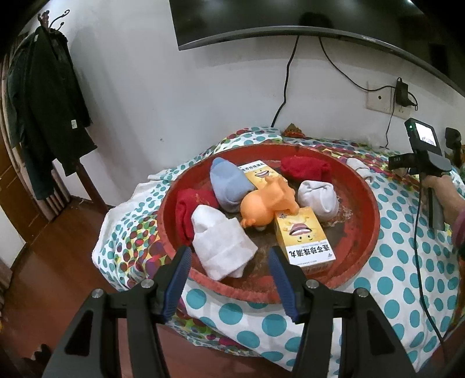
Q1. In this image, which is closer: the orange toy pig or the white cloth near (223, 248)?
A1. The white cloth.

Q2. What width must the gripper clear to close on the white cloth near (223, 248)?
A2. 49 millimetres.

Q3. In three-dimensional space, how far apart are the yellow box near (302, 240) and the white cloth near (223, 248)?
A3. 77 millimetres.

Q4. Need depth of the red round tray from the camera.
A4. 178 millimetres.

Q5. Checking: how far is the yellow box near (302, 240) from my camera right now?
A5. 160 millimetres.

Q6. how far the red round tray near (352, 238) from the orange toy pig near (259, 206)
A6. 126 millimetres.

